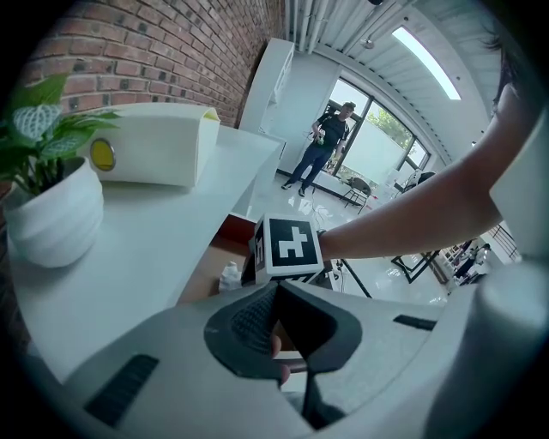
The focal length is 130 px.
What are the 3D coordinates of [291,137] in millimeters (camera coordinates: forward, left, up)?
(2505, -320, 1734)

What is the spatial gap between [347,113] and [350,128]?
1.412 metres

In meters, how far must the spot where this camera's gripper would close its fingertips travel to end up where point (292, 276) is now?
0.015

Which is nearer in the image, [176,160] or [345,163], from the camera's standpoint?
[176,160]

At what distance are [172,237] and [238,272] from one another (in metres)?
0.244

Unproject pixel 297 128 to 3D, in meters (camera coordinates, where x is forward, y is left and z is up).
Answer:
(2.384, -0.440, 1.899)

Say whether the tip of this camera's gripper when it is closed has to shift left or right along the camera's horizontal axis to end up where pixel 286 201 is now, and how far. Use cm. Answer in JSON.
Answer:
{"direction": "right", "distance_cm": 14.1}

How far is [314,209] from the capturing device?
2.117 meters

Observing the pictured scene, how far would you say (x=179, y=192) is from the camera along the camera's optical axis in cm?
9.7

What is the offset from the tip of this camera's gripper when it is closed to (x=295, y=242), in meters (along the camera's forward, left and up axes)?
(0.024, -0.012, 0.028)

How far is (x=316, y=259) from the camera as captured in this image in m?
0.131

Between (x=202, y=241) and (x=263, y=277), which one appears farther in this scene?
(x=263, y=277)

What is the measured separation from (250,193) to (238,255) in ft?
2.019

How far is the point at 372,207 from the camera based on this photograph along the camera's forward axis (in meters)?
2.927

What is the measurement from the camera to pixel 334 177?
120.06 inches

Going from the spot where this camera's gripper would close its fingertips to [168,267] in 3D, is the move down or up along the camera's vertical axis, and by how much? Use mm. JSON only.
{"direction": "up", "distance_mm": 28}

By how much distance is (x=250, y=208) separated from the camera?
4.670ft

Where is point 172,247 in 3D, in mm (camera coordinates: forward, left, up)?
(62, 59, -17)

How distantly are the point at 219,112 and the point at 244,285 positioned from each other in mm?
1359

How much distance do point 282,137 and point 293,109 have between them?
637 millimetres

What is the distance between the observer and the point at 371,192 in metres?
2.855

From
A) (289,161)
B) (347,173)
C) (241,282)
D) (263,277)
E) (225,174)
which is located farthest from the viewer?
(347,173)

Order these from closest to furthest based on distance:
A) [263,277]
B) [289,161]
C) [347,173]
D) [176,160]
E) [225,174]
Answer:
1. [176,160]
2. [263,277]
3. [225,174]
4. [289,161]
5. [347,173]

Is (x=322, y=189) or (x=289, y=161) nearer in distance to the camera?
(x=289, y=161)

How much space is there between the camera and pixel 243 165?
0.212 m

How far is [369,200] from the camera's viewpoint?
9.323 feet

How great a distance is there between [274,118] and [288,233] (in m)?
2.994
